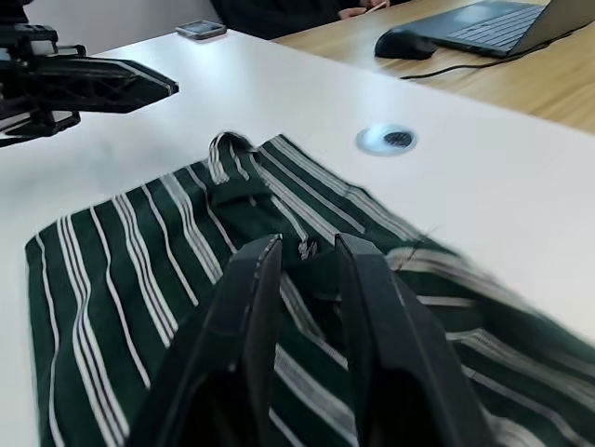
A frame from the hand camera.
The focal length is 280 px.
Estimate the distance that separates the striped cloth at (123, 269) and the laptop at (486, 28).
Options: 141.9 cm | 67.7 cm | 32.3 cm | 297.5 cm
67.7 cm
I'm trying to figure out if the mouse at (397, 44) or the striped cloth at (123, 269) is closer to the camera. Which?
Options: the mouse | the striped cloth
the striped cloth
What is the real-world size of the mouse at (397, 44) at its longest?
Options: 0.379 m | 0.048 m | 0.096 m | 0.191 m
0.096 m
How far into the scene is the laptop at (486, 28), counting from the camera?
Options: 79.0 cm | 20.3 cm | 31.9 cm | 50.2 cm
50.2 cm
